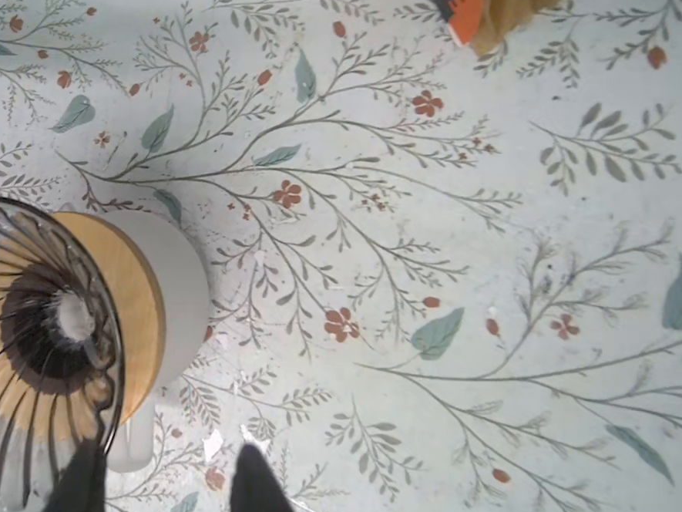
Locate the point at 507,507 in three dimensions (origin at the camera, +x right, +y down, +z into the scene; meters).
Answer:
(0.077, 0.118, 0.329)

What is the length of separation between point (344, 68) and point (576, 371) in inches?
7.50

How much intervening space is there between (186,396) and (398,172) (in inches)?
7.02

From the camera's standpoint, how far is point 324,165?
315mm

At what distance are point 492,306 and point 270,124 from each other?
15.2cm

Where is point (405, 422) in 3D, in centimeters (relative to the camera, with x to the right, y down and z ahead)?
(2.9, 8.4, 32.5)

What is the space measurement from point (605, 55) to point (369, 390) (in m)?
0.207

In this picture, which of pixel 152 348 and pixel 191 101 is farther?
pixel 191 101

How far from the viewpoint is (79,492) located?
7.6 cm

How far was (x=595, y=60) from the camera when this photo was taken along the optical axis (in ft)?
1.037

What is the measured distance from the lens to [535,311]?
0.323m

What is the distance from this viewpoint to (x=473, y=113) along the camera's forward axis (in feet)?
1.036

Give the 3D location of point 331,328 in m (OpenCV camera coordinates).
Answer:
(-0.009, 0.038, 0.320)

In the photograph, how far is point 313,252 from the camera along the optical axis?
317 millimetres

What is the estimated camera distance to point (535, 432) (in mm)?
327

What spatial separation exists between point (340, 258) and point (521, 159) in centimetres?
10.7

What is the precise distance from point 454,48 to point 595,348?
0.530 ft

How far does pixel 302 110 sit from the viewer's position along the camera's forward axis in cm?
31.2

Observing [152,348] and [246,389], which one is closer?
[152,348]

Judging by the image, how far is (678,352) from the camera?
0.327m
